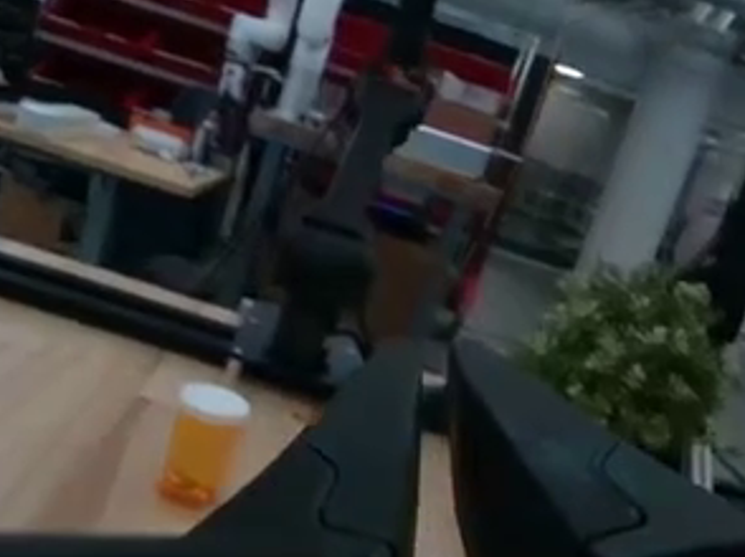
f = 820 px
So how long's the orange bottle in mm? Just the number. 76
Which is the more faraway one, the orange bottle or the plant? plant
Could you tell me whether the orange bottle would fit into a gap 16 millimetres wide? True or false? false
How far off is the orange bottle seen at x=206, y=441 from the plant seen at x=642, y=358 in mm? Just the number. 327
